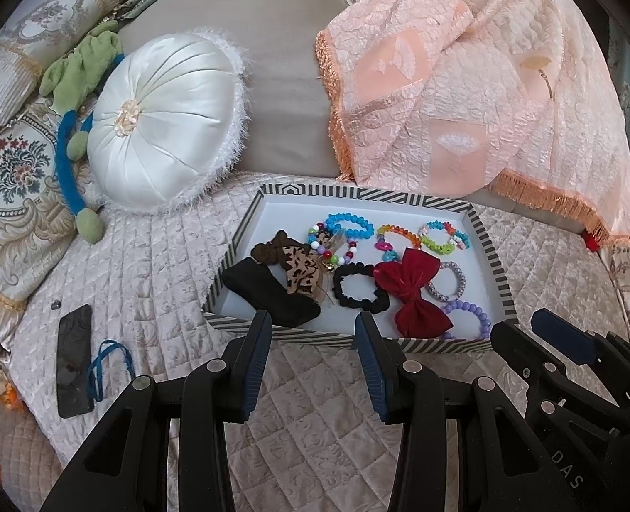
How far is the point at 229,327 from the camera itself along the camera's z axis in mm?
238

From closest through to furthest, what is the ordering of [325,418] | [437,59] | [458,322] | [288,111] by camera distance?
[325,418] → [458,322] → [437,59] → [288,111]

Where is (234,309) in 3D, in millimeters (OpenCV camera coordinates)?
(-88, 59, 268)

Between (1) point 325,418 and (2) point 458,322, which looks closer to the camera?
(1) point 325,418

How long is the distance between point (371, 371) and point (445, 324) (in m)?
0.18

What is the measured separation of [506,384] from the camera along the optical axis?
0.621ft

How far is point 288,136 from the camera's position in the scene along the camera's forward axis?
460 mm

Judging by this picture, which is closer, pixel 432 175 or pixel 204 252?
pixel 204 252

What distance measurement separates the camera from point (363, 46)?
32.0 centimetres

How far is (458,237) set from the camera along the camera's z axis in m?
0.32

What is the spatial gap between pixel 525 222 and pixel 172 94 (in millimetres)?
675

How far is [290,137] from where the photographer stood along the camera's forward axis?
460mm

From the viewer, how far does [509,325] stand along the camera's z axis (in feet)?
0.34

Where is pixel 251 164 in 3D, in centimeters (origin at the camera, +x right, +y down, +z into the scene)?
(-13.6, -19.8, 51.6)

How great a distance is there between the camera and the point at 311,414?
191mm

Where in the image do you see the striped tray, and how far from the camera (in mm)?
(500,272), 254 mm

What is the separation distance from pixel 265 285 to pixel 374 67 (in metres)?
0.36

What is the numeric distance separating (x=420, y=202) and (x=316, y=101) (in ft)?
0.84
